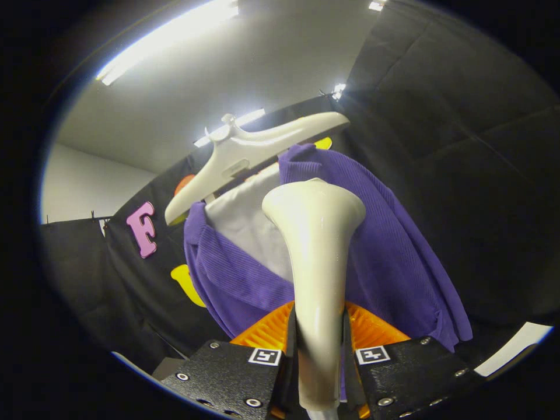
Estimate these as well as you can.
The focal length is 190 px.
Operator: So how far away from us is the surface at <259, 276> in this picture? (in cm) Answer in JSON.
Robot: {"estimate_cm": 22.6}
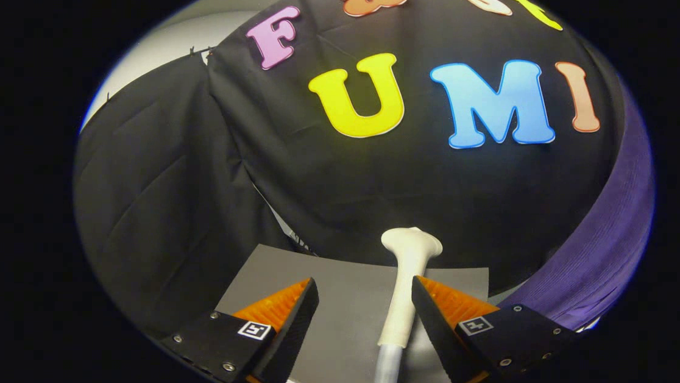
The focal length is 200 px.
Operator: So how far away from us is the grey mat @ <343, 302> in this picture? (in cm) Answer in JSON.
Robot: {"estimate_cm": 27.7}
